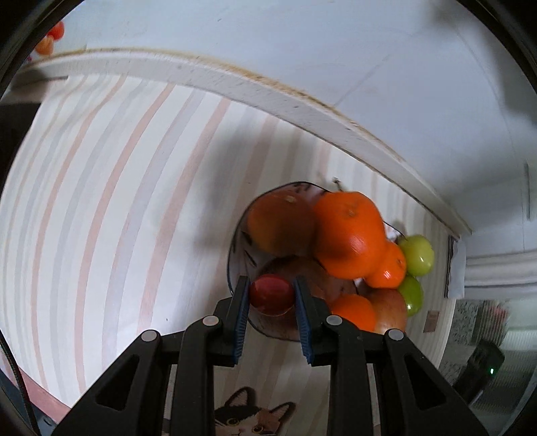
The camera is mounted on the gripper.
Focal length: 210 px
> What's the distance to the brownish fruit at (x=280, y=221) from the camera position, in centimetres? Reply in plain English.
In this image, the depth of the brownish fruit at (x=280, y=221) is roughly 14.7 centimeters.
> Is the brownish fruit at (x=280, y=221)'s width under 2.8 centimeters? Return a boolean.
False
